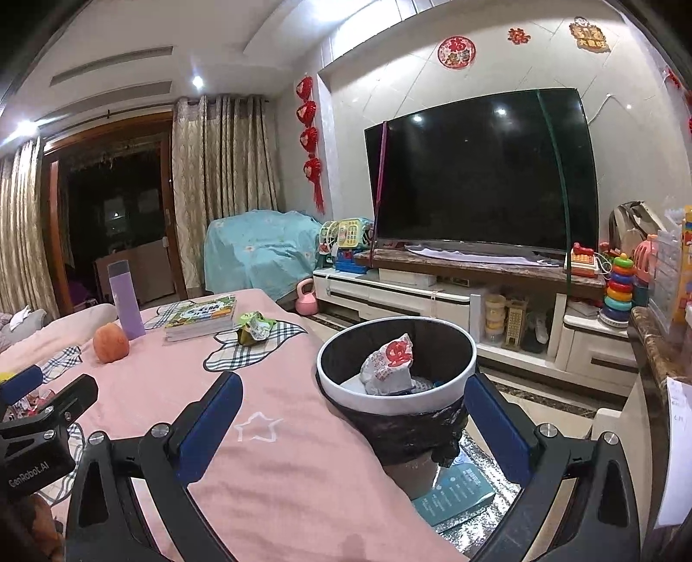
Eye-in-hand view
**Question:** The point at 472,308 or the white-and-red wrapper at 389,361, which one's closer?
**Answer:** The white-and-red wrapper at 389,361.

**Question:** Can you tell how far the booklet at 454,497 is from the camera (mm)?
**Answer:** ~300 mm.

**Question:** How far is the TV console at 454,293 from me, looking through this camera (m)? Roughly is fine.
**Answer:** ~1.09 m.

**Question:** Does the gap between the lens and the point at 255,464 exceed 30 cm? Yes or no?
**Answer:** No.

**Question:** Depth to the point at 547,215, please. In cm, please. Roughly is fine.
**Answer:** ~82 cm.

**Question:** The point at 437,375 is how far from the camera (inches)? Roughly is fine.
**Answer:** ~15 in.

